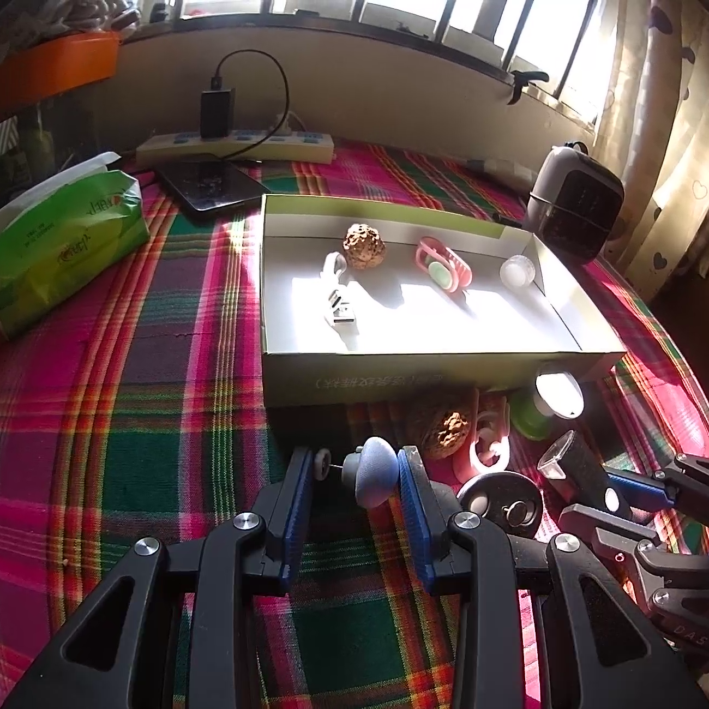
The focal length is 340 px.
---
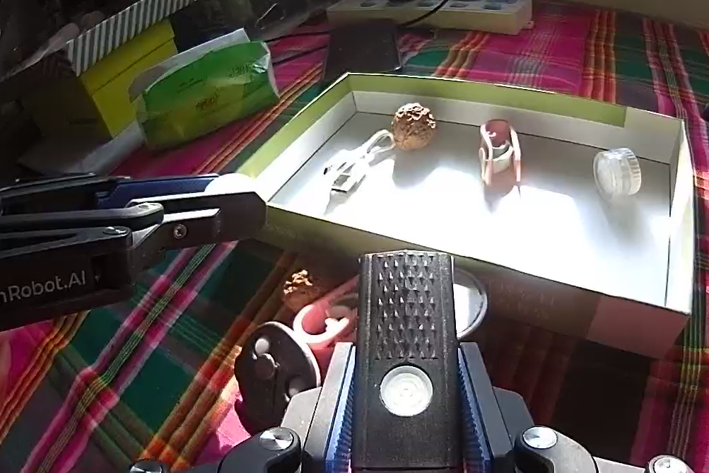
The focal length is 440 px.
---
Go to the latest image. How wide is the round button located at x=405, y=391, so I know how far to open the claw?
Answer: 1.3 cm
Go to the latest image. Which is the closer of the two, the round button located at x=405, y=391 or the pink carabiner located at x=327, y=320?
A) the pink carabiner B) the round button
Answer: B
